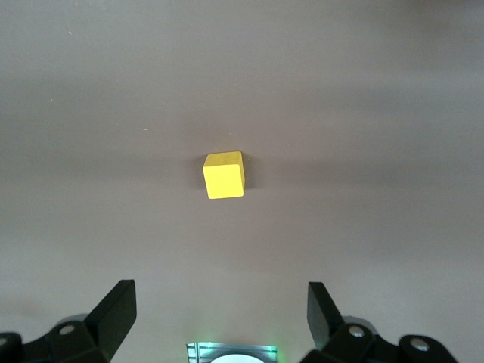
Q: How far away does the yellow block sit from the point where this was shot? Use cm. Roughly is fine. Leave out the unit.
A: 39
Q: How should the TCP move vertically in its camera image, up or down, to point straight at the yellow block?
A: up
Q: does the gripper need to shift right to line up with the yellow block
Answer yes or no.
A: No
